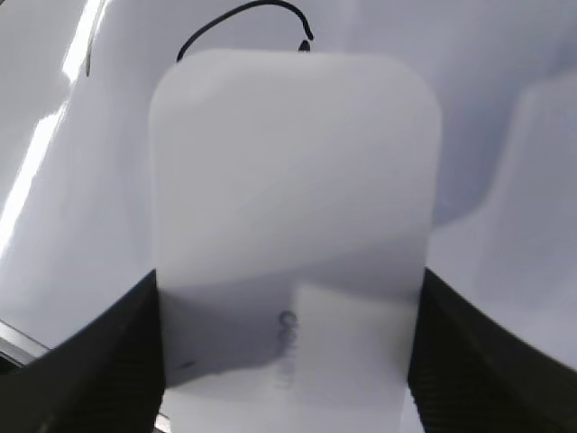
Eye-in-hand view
true distance the eraser near (293, 207) to the point at (363, 342):
0.040 metres
closer: the eraser near (293, 207) or the point at (41, 38):
the eraser near (293, 207)
the point at (363, 342) distance from lens:
0.113 metres
